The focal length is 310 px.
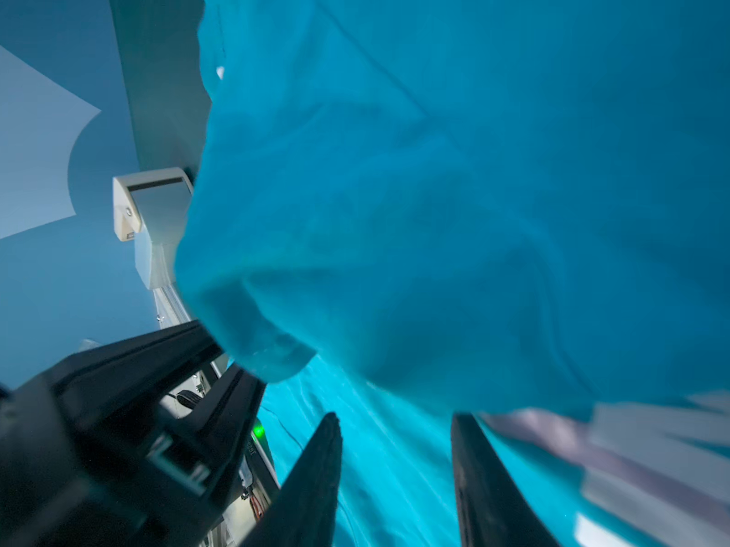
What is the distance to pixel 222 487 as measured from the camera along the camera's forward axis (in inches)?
4.30

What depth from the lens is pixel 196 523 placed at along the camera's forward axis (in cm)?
9.9

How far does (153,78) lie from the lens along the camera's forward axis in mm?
226

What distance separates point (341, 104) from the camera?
0.251 feet

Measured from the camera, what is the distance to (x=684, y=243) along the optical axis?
1.96 inches

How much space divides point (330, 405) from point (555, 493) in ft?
0.370

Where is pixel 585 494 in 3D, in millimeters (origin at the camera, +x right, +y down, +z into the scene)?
(58, 54, 79)

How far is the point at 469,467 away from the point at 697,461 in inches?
1.79

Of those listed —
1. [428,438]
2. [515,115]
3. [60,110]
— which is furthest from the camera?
[60,110]

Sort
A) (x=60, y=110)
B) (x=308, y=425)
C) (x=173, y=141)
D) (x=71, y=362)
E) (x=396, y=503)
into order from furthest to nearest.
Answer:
1. (x=60, y=110)
2. (x=173, y=141)
3. (x=308, y=425)
4. (x=396, y=503)
5. (x=71, y=362)

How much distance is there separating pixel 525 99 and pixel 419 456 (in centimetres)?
12.3

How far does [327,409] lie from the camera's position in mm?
176

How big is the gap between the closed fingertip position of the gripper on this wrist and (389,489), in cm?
7.6

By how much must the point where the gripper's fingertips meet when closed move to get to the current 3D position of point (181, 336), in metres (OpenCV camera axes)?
(-0.063, -0.028, 0.004)

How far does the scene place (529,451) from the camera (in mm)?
87

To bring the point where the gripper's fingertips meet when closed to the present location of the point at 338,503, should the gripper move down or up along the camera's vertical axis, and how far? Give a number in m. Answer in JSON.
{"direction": "down", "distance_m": 0.085}

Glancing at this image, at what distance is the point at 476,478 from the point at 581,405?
0.030 meters

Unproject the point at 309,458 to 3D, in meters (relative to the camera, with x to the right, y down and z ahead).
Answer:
(-0.013, 0.041, 0.076)

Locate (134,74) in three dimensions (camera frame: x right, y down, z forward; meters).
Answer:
(-0.186, -0.152, 0.257)

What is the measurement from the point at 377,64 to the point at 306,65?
0.023 m

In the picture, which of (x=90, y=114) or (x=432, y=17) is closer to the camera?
(x=432, y=17)

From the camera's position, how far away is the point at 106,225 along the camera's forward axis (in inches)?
15.24

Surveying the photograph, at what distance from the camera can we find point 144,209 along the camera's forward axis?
0.660 ft

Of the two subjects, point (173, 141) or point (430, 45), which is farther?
point (173, 141)

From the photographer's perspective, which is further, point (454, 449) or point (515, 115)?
point (454, 449)

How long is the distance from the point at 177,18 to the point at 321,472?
0.219m

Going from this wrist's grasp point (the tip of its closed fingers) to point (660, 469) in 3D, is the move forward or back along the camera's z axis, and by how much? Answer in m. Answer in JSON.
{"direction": "back", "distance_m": 0.032}
